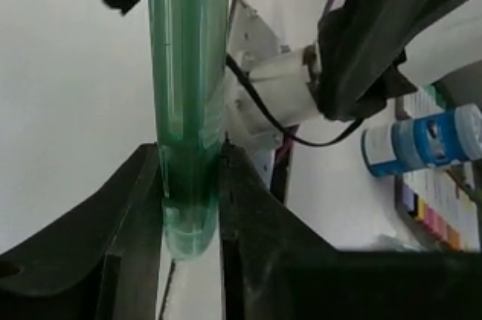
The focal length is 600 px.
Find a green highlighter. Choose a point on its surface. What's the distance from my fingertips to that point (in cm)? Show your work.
Where the fingertips would meet: pixel (186, 159), depth ~ 14.9 cm
Green highlighter: pixel (191, 54), depth ~ 11.4 cm
Forward = object depth - fingertip depth = 11.4 - 14.9 = -3.5 cm
Right of the fingertips ~ 0.3 cm
Down from the fingertips ~ -2.4 cm
Total distance = sqrt(forward**2 + right**2 + down**2) = sqrt((-3.5)**2 + 0.3**2 + (-2.4)**2) = 4.3 cm
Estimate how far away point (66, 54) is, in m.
0.42
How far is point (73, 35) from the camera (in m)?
0.43
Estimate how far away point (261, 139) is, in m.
0.55
